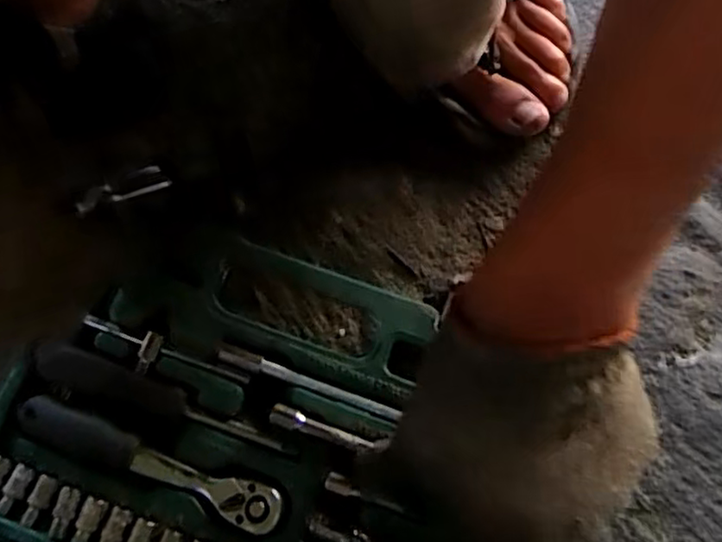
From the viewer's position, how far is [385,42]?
12.24 inches

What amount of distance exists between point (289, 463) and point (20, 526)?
0.14 m

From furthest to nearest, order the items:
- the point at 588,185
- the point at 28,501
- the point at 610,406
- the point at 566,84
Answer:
the point at 566,84, the point at 28,501, the point at 610,406, the point at 588,185

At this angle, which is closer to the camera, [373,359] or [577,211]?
[577,211]

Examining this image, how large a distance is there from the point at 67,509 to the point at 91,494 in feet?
0.04

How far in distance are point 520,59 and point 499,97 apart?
0.03 meters

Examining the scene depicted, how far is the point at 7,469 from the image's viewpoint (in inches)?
13.93

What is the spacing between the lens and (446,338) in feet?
0.85

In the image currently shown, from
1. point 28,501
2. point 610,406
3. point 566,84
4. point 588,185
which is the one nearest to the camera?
point 588,185

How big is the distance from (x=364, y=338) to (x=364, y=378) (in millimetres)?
41

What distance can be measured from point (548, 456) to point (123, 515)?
226 mm

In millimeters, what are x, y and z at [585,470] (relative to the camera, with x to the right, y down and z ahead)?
(85, 75, 250)

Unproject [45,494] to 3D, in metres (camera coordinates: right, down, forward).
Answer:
(-0.167, 0.118, 0.350)

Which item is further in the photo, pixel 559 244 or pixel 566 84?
pixel 566 84

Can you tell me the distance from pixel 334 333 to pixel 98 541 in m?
0.17

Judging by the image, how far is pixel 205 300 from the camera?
1.220 feet

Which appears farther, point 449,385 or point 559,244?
point 449,385

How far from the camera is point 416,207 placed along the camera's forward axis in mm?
413

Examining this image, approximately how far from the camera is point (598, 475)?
0.25 m

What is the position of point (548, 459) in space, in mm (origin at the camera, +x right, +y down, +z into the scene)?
(69, 70, 245)

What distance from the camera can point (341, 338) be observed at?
1.294ft

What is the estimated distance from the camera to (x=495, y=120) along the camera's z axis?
397mm

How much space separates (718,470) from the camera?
367 millimetres
